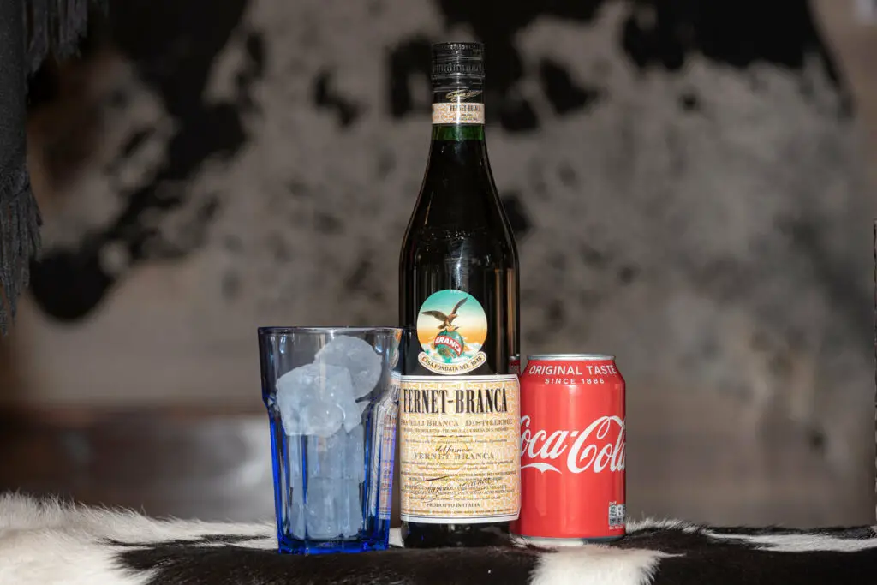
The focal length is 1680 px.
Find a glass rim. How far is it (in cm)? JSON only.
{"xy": [327, 329], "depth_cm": 99.4}
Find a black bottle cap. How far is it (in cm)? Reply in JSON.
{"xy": [458, 60], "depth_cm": 104.6}
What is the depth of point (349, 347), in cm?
99.7
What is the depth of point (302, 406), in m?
0.99
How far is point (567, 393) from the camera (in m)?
1.03
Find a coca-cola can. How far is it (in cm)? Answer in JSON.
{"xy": [573, 450], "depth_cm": 102.7}
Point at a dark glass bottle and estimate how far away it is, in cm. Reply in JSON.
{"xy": [459, 327], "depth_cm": 102.1}
